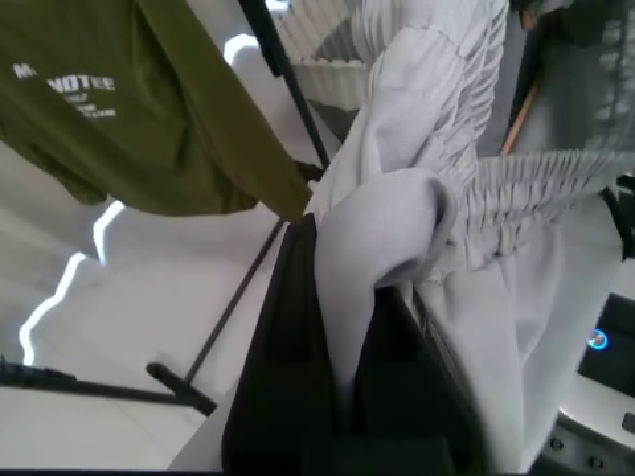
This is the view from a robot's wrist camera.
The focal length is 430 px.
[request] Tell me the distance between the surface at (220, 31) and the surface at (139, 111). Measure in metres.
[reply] 1.16 m.
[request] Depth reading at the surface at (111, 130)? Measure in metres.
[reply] 0.59 m.
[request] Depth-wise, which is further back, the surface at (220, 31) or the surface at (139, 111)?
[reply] The surface at (220, 31).
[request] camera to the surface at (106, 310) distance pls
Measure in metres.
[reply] 1.32 m.
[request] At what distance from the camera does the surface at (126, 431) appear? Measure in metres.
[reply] 1.13 m.
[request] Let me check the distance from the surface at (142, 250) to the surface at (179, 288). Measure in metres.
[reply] 0.22 m.
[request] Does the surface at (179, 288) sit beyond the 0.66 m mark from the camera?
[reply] Yes.
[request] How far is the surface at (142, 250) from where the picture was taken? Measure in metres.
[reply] 1.38 m.
